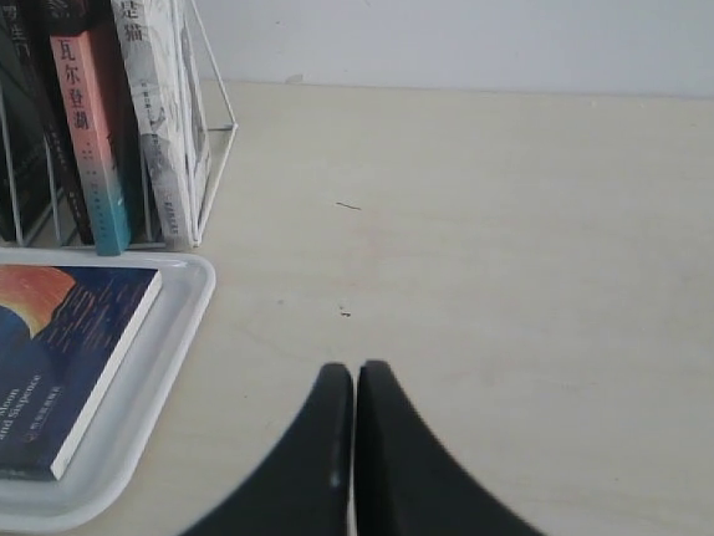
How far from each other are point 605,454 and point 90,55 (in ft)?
1.155

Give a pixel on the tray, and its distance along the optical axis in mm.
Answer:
[168,345], 368 mm

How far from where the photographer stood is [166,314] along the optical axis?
39.0cm

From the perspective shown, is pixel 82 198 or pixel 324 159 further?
pixel 324 159

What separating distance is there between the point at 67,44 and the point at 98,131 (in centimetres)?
5.3

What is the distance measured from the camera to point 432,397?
336 millimetres

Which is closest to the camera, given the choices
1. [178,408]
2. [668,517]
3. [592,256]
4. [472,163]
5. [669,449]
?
[668,517]

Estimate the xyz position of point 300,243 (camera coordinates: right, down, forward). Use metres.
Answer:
(-0.041, -0.018, 0.448)

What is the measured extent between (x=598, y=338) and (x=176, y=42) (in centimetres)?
32.2

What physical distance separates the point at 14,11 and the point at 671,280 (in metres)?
0.432

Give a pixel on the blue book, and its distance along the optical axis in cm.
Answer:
(37,357), 34.9 cm

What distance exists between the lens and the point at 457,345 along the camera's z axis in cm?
36.5

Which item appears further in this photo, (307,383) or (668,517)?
(307,383)

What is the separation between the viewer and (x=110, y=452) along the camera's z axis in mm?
314

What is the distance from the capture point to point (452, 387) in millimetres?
341

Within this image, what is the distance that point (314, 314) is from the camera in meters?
0.390

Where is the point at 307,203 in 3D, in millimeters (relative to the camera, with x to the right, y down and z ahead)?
(-39, -52, 489)

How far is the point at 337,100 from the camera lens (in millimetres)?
642

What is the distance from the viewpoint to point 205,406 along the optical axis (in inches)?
13.25
